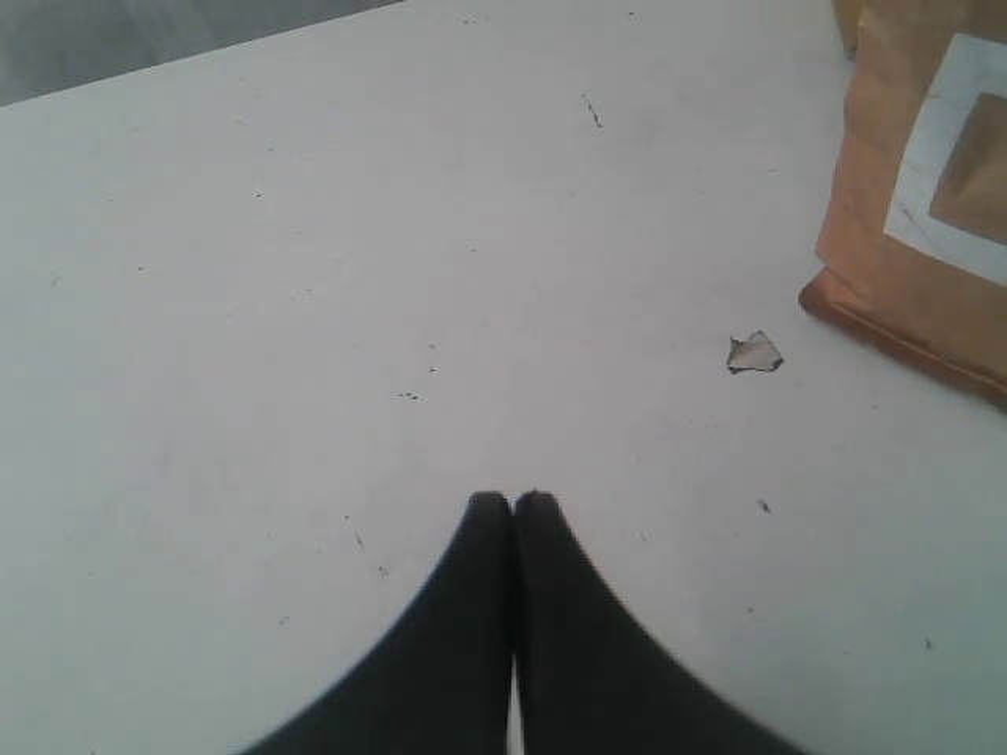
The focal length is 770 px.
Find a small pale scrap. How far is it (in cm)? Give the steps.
Position in the image: (752, 353)
Edges: (728, 353), (777, 351)
Size in pixels = √((777 − 728)² + (353 − 351)²) = 49 px
True size ≈ 1.9 cm
Distance = focal length × true size ÷ size in pixels = 770 × 1.9 ÷ 49 = 29.9 cm
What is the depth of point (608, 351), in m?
0.329
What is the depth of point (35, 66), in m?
0.771
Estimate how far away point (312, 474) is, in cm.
31.3
